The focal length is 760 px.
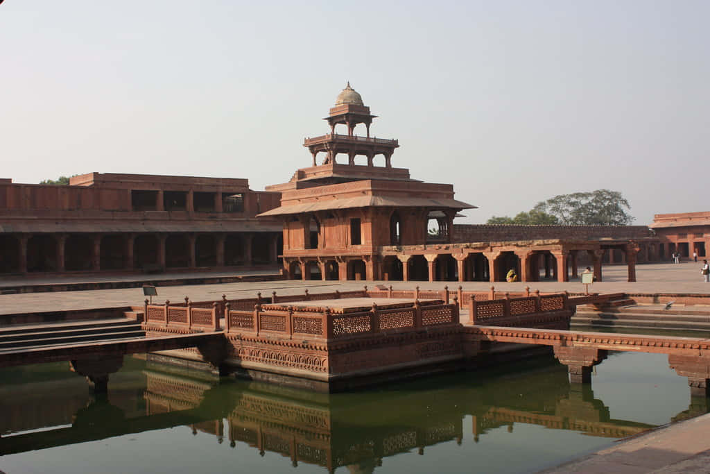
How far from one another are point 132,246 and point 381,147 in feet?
64.9

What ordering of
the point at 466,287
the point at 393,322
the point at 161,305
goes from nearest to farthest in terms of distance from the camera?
the point at 393,322
the point at 161,305
the point at 466,287

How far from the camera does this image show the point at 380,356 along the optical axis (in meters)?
15.1

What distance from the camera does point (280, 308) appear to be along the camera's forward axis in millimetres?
16906

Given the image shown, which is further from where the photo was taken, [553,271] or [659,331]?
[553,271]

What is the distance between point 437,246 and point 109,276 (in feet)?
61.2

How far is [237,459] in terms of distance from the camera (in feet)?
37.4

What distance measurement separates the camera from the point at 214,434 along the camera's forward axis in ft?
42.7

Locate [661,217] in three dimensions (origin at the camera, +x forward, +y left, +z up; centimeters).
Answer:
(6225, -2521, 160)

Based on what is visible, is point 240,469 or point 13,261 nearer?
point 240,469

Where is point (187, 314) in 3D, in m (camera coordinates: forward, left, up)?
(18.05, 3.99, -1.85)

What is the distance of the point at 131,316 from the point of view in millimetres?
20516

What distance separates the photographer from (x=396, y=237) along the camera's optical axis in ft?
135

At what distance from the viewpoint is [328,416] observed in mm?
13320

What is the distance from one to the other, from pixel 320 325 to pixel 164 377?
532 cm

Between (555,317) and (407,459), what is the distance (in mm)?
9477

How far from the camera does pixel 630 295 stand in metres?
23.7

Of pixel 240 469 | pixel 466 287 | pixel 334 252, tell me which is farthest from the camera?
pixel 334 252

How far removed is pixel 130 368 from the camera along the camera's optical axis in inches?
754

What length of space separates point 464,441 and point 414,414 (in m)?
1.53

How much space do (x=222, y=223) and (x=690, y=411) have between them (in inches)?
1452

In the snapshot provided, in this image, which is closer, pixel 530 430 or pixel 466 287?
pixel 530 430

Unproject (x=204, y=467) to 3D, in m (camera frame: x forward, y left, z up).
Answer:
(10.93, 2.17, -3.32)
